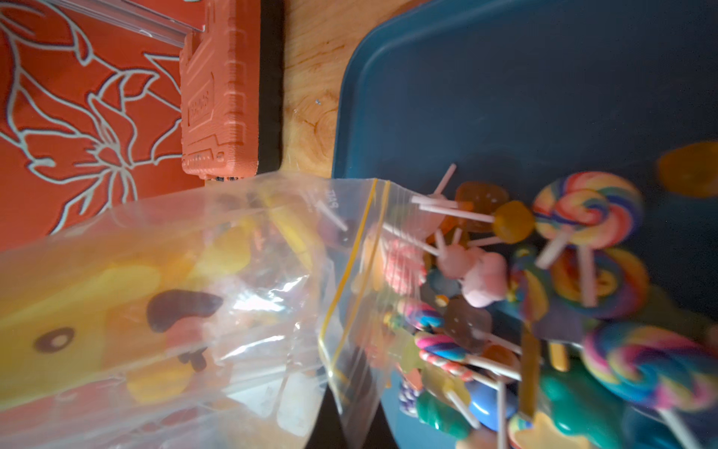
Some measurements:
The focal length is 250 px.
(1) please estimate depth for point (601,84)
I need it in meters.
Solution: 0.092
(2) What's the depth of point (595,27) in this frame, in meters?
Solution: 0.093
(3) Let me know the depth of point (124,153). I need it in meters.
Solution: 0.511
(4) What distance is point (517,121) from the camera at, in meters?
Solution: 0.112
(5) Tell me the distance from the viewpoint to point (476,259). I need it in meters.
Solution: 0.108
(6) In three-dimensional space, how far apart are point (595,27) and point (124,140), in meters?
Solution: 0.692
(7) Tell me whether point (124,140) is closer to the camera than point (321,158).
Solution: no
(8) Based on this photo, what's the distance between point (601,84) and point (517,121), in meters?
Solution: 0.027
